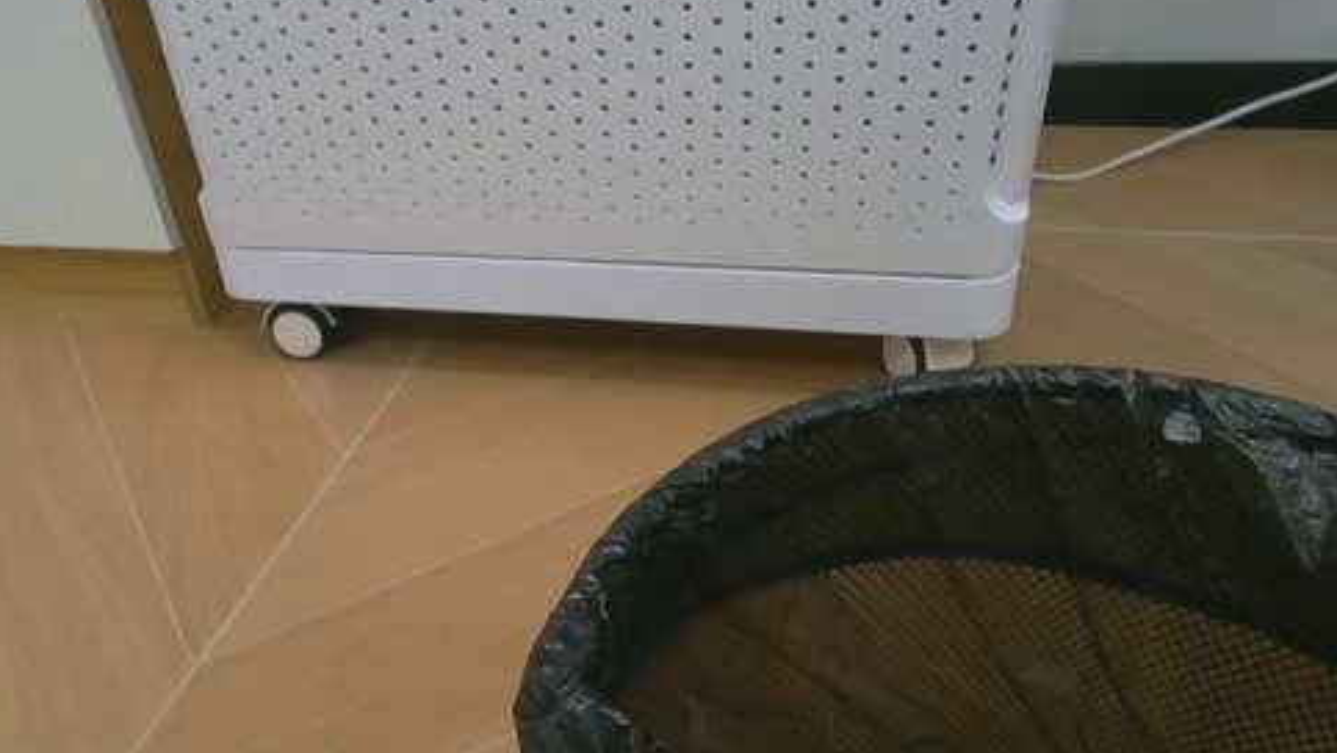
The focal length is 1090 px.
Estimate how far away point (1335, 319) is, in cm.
76.1
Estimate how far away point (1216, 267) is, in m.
0.830
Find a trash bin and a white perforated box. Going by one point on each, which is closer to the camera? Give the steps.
Trash bin: at (1058, 593), depth ≈ 30.3 cm
White perforated box: at (635, 81), depth ≈ 63.5 cm
Depths: 30.3 < 63.5
Closer to the camera: trash bin
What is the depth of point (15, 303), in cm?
97.5
